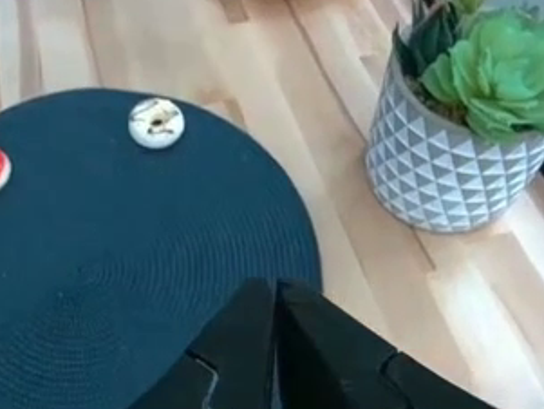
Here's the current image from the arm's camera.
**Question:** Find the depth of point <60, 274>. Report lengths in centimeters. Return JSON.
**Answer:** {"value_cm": 45.5}

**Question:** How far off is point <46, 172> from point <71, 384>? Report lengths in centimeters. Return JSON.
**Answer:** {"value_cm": 19.0}

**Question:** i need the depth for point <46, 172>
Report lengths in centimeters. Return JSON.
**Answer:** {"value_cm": 50.3}

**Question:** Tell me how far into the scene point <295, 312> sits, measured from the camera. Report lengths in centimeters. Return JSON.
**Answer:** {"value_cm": 8.8}

